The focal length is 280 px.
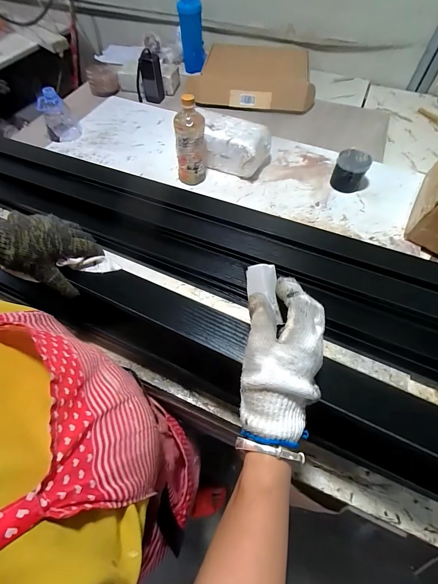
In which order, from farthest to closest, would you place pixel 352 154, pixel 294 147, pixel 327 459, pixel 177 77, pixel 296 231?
1. pixel 177 77
2. pixel 294 147
3. pixel 352 154
4. pixel 296 231
5. pixel 327 459

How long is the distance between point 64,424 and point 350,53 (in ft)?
5.087

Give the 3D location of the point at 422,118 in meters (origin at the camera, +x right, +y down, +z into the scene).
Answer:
(0.731, -0.623, 1.020)

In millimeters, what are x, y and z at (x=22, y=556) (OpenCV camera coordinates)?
(-99, 133, 143)

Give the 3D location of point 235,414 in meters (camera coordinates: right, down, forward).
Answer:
(0.027, 0.201, 0.466)

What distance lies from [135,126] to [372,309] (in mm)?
948

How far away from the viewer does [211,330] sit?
0.367m

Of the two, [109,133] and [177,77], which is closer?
[109,133]

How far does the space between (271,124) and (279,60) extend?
265mm

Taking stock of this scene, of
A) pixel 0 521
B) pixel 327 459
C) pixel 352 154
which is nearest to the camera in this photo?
pixel 0 521

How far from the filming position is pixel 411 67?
1.066 metres

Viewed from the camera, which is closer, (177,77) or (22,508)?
(22,508)

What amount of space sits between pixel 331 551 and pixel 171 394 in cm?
119.1

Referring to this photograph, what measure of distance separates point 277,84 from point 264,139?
450 millimetres

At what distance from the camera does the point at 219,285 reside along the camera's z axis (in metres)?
0.585

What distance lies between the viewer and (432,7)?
878 mm

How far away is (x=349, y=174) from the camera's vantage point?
74.2 centimetres

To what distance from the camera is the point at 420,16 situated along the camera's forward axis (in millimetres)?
905

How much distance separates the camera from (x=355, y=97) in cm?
110.3

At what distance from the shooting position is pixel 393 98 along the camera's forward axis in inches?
42.83

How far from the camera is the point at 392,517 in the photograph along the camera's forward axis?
16.12 inches

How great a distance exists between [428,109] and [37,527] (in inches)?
58.30

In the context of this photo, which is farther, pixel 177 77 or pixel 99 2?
pixel 99 2
